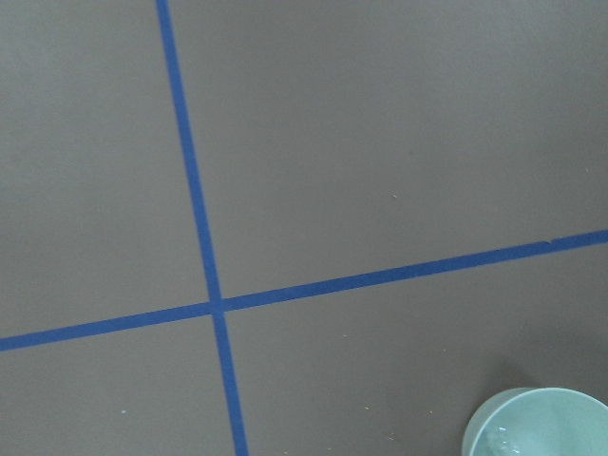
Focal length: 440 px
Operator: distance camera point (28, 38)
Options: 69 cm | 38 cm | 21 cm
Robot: 38 cm
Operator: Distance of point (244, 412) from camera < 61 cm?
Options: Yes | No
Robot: Yes
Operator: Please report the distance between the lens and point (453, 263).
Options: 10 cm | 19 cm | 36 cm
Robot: 36 cm
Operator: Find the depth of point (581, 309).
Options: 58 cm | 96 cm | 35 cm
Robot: 35 cm
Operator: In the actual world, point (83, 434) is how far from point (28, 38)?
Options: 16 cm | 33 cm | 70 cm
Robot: 33 cm
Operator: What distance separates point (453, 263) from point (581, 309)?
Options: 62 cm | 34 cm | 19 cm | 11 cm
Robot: 11 cm
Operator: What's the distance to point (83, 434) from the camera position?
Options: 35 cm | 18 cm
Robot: 35 cm
